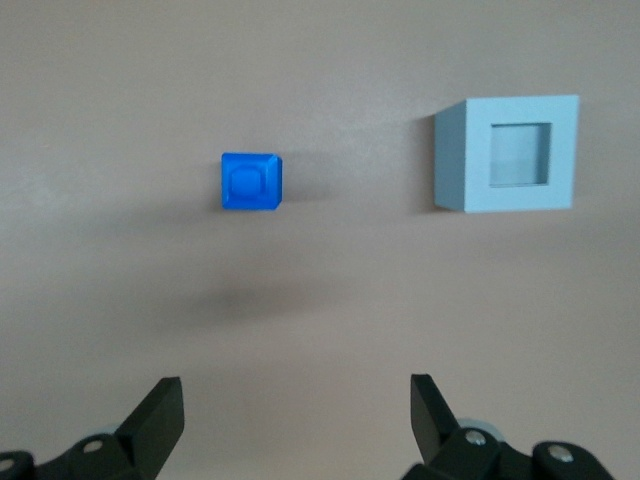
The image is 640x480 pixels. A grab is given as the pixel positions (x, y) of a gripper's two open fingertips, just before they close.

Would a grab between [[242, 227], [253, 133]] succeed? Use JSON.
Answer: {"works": true}

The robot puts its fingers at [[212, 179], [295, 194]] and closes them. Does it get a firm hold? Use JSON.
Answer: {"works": true}

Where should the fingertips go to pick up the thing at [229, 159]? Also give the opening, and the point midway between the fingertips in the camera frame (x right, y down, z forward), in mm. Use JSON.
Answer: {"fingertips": [[216, 181], [291, 182]], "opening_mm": 65, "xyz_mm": [-61, -51, 336]}

